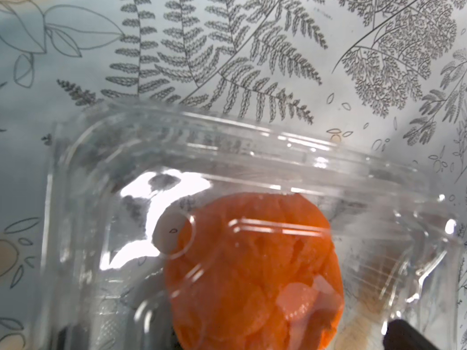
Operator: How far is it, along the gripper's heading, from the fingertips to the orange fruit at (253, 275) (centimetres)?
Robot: Only counting the approach direction, the orange fruit at (253, 275) is forward of the fingertip plane by 1.0 cm.
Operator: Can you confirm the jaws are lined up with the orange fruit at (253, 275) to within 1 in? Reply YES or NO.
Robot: YES
